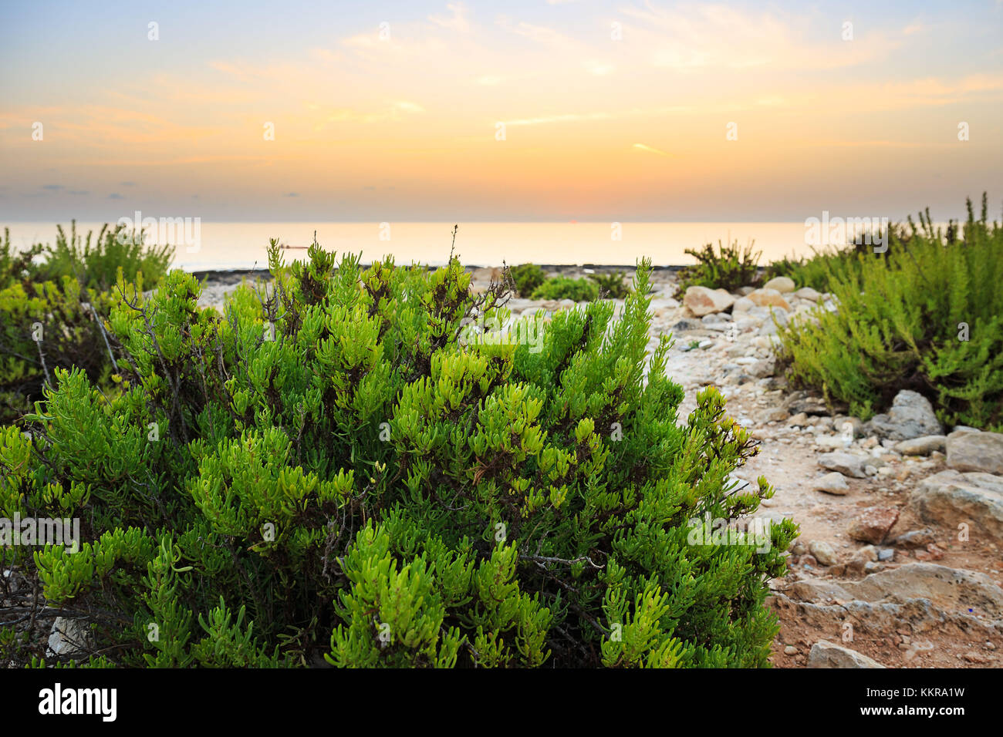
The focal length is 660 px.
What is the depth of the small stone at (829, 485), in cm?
489.8
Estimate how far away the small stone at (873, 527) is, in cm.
416.0
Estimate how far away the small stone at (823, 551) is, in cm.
396.5
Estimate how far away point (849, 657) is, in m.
2.832
